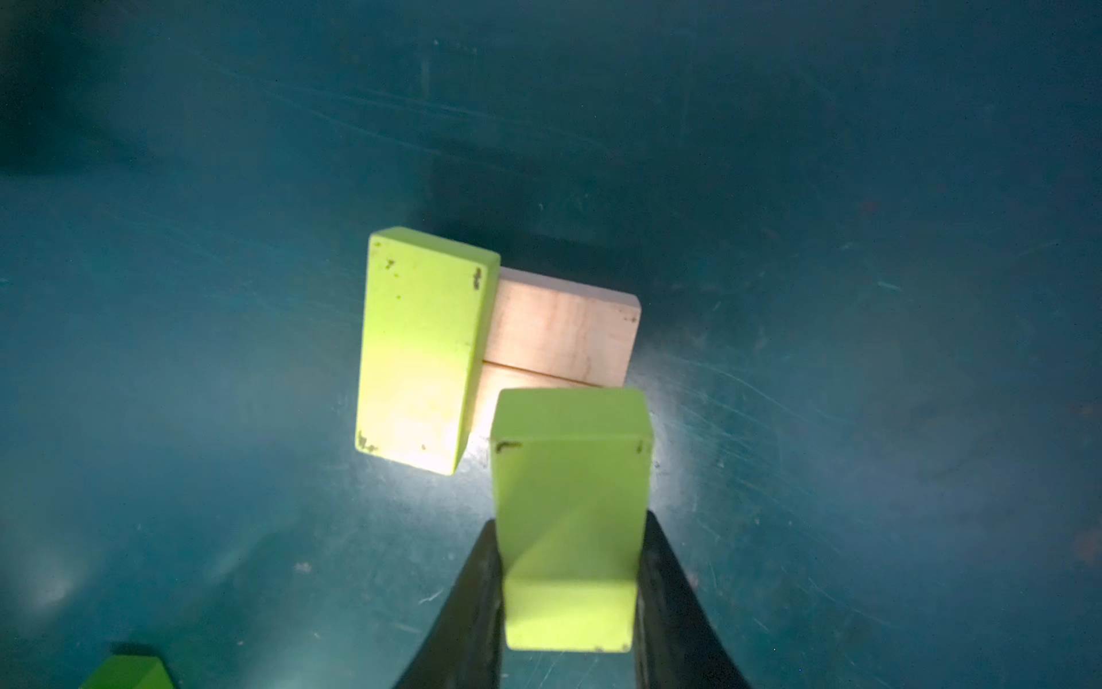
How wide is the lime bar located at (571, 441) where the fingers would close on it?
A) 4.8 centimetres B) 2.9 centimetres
B
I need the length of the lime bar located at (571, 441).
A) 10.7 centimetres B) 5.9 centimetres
B
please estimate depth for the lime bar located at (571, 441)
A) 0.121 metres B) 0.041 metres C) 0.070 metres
C
